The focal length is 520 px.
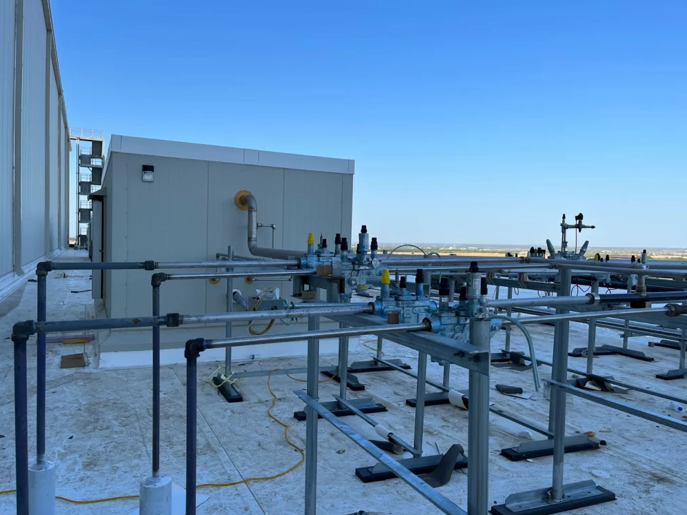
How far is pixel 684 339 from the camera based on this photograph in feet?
19.5

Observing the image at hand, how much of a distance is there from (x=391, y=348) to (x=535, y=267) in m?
3.91

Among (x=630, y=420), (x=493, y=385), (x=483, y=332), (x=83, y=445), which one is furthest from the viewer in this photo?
(x=493, y=385)

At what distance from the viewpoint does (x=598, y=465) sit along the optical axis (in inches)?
143

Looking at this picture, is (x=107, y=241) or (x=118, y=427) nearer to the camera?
(x=118, y=427)

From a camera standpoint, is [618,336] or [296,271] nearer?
[296,271]

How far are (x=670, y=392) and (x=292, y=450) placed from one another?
4015 millimetres

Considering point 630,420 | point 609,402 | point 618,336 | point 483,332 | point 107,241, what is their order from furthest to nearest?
point 618,336 > point 107,241 > point 630,420 > point 609,402 > point 483,332

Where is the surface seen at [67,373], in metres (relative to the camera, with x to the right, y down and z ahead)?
(-2.88, 1.21, 5.47)

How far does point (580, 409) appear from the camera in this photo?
4.78 metres

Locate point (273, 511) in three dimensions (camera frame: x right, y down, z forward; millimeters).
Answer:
(-389, 1416, 2907)

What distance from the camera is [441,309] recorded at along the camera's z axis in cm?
190

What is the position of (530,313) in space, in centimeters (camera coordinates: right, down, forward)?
(258, 77, 721)

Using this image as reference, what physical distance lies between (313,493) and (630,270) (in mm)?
2149

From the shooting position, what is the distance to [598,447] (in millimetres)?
3903

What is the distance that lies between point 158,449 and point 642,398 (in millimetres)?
4719

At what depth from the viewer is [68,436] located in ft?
12.6

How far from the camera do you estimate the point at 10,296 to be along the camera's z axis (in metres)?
11.4

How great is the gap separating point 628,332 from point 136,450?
20.4 feet

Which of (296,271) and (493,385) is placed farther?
(493,385)

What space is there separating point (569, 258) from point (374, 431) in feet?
10.9

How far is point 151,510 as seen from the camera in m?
2.54

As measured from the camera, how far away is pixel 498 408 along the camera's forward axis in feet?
13.8
